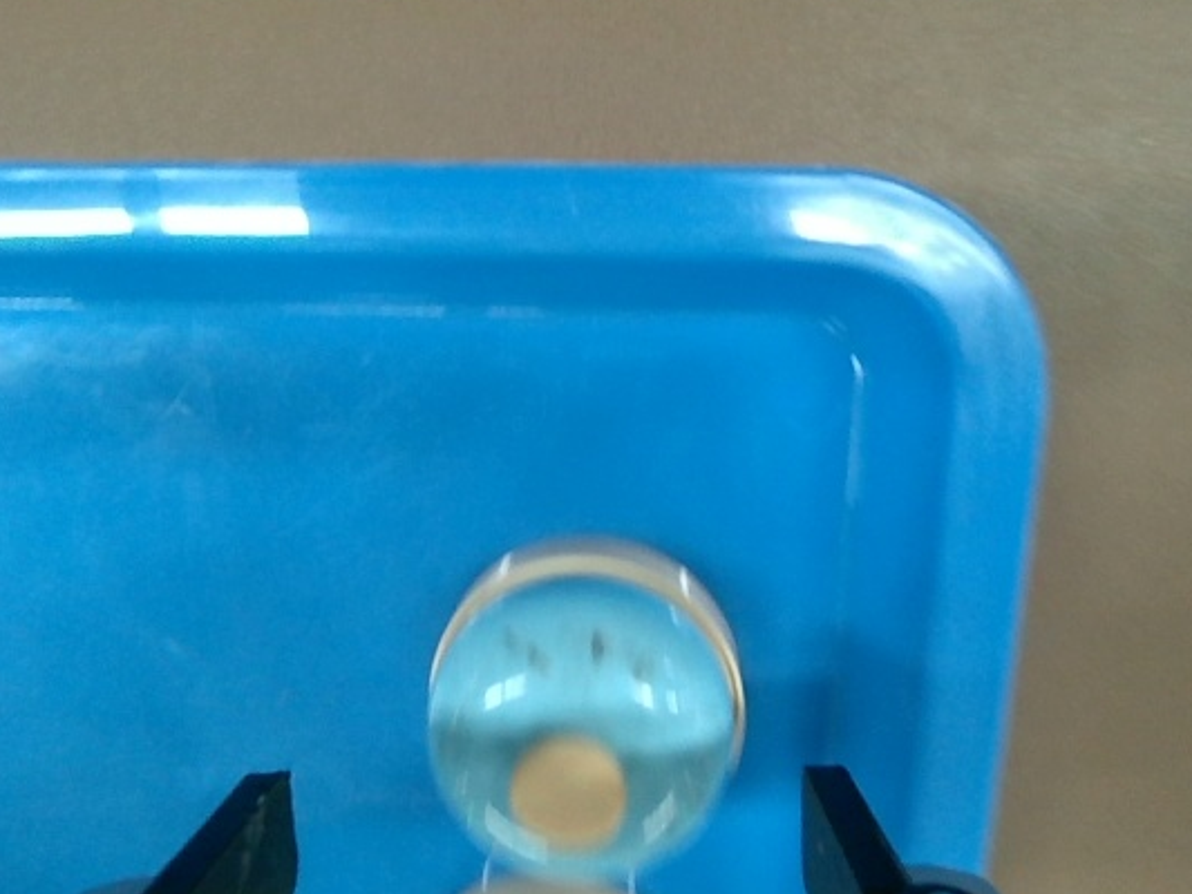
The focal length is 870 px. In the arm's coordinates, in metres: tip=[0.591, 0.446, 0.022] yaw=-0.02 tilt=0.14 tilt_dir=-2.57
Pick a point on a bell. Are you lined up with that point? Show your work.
Bell: at (587, 702)
Spot straight below the gripper: (547, 785)
Gap right in the image ≈ 0.009 m
Gap up in the image ≈ 0.022 m
Image right, in the arm's axes = (cos(yaw), sin(yaw)) = (cos(-0.02), sin(-0.02)) = (1.000, -0.020)
Image up, in the arm's axes = (-sin(yaw), cos(yaw)) = (0.020, 1.000)
Move = gap right * image right + gap up * image up = 0.009 * (1.000, -0.020) + 0.022 * (0.020, 1.000) = (0.009, 0.022) m
Target = tip + move = (0.591, 0.446) + (0.009, 0.022) = (0.600, 0.468) m
Distance to move = sqrt(0.009^2 + 0.022^2) = 0.024 m
Lined up (within 0.02 m)? 0.024 >= 0.02, so no
